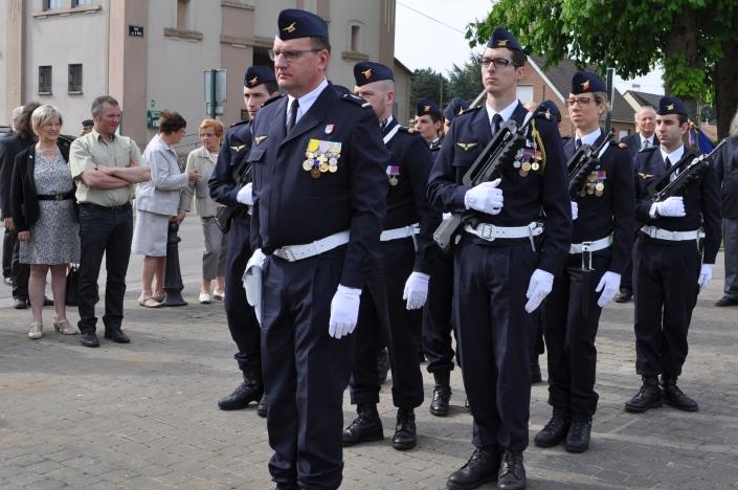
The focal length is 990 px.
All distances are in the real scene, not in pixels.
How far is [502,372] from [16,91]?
30.7 meters

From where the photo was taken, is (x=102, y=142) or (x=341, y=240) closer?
(x=341, y=240)

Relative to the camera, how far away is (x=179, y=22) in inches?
1196

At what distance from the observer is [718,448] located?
5.77 m

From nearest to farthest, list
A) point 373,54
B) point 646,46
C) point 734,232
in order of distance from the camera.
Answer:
1. point 734,232
2. point 646,46
3. point 373,54

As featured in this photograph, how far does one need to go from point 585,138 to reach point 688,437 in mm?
1923

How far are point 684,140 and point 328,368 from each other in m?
3.93

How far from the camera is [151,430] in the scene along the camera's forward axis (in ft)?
19.7

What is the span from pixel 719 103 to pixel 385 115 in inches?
666

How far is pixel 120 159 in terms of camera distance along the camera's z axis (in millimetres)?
8686

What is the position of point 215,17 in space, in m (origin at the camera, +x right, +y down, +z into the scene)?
(-4.76, -7.06, 30.86)

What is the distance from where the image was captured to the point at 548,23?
2046cm

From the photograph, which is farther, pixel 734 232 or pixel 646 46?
pixel 646 46

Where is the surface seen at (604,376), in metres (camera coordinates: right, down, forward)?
(1.82, 1.01, 7.61)

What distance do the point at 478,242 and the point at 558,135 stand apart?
0.67 metres

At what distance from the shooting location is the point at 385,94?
634 centimetres

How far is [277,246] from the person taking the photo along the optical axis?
444 centimetres

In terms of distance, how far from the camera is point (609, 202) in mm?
5862

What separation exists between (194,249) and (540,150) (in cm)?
1126

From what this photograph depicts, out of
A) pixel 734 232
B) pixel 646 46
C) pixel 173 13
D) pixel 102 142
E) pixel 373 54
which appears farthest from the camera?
pixel 373 54

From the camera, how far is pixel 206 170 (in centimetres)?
1061

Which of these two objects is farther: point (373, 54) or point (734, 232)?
point (373, 54)

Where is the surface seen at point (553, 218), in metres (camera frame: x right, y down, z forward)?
(0.94, -0.14, 5.03)
